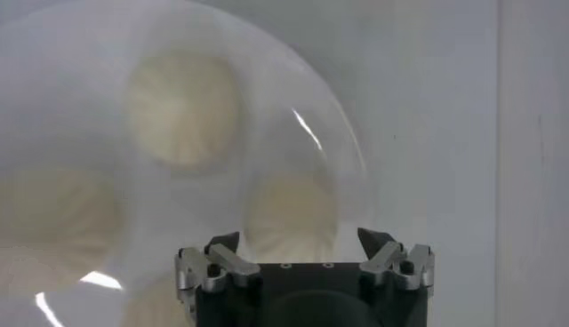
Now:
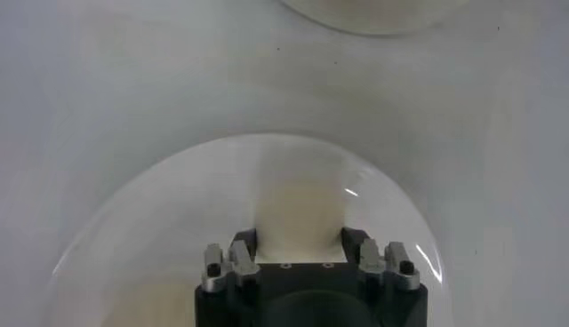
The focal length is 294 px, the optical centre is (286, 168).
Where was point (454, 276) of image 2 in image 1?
[376, 160]
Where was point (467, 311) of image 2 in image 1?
[392, 194]
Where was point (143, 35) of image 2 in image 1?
out of view
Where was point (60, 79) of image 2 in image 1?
out of view
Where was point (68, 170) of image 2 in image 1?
out of view
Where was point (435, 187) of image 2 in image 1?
[347, 70]
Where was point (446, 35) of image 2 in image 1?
out of view
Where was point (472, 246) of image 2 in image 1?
[391, 130]
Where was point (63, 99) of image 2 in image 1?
out of view
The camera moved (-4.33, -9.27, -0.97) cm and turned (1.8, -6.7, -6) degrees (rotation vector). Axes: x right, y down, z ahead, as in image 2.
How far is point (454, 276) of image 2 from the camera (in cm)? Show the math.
In image 1: (376, 160)
Lens distortion: small
With the camera's turn undone = (376, 160) rotated by (-1.8, 6.7, 6) degrees = (415, 181)
Disparity in y = 181 − 276 = -95 px
Pixels from centre = 181 − 168 = 13 px
Depth = (focal length × move down − pixels from centre × move ahead) / disparity = (294 × (-9.27) − 13 × (-0.97)) / (-95) = (-2725.38 − (-12.61)) / (-95) = -2712.77 / (-95) = 28.6 cm
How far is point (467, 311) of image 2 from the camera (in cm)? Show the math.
In image 1: (392, 194)
Lens distortion: small
With the camera's turn undone = (392, 194) rotated by (-1.8, 6.7, 6) degrees = (429, 218)
Disparity in y = 218 − 311 = -93 px
Pixels from centre = 218 − 168 = 50 px
Depth = (focal length × move down − pixels from centre × move ahead) / disparity = (294 × (-9.27) − 50 × (-0.97)) / (-93) = (-2725.38 − (-48.5)) / (-93) = -2676.88 / (-93) = 28.8 cm
